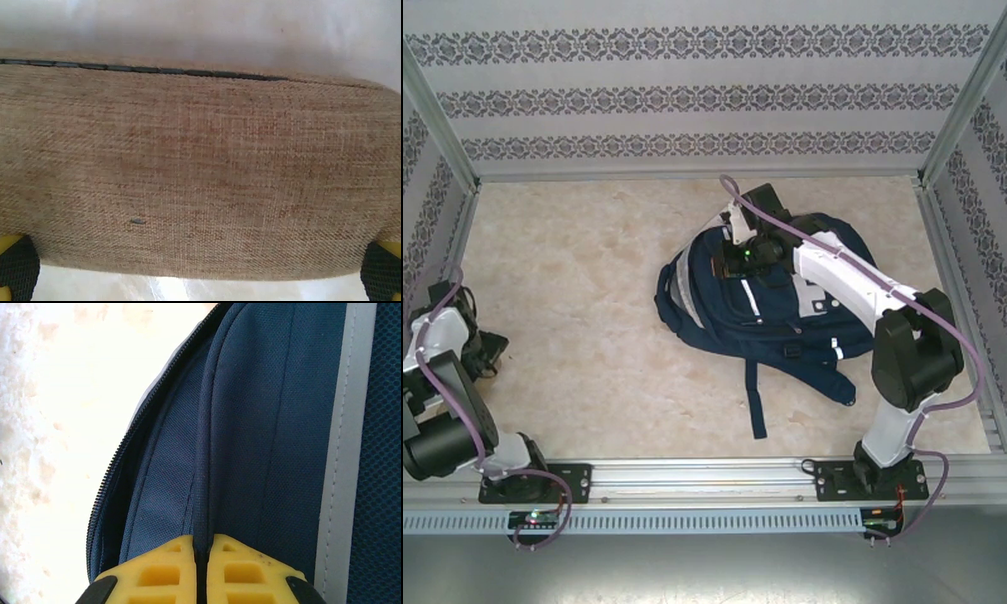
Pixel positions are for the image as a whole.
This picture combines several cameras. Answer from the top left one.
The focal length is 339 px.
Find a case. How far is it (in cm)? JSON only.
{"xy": [179, 173], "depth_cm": 8.1}
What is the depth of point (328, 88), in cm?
8.7
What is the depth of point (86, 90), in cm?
8.3
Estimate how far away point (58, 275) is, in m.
0.138
